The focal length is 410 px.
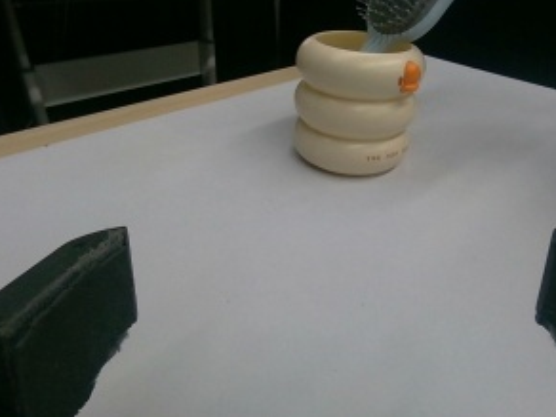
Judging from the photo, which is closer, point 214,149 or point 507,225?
point 507,225

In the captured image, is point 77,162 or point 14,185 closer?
point 14,185

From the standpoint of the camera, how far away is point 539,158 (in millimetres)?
396

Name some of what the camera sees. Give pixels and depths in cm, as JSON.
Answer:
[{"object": "bare white desk", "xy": [296, 301], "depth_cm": 23.2}, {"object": "ringed cup", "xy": [357, 101], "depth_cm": 30.9}]

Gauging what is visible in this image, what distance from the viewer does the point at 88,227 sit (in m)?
0.28

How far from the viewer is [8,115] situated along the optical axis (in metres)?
1.34

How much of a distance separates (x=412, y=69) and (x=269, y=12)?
2.00m

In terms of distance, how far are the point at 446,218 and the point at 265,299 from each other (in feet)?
0.52

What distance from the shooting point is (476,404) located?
7.21 inches

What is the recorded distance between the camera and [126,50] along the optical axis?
5.723 feet

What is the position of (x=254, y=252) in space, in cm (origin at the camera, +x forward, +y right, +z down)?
(26.6, -1.5, 2.8)

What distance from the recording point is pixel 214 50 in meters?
1.99

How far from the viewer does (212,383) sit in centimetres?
18.9

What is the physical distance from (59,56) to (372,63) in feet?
5.37

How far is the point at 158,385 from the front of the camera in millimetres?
188

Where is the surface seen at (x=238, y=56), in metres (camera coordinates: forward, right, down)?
(2.120, -0.195, -0.772)

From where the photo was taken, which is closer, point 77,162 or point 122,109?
point 77,162

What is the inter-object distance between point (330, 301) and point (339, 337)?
0.03 meters
